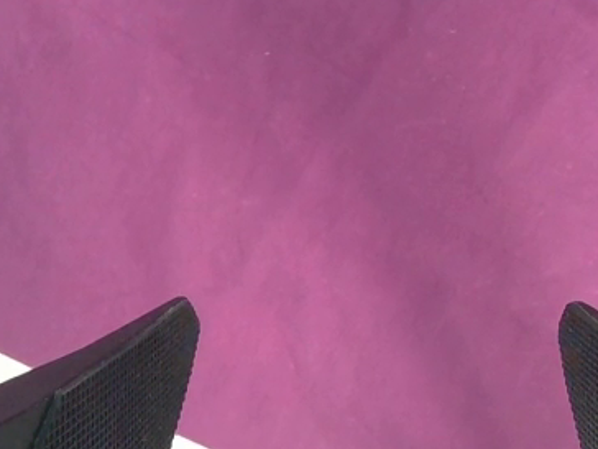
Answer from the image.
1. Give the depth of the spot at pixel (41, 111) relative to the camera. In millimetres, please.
314 mm
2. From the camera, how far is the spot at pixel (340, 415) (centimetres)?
35.9 cm
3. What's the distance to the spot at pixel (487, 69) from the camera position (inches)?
11.7 in
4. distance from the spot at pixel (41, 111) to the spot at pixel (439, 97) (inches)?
7.3 in
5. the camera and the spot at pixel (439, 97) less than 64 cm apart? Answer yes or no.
Yes
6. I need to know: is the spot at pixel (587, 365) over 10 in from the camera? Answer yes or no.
No
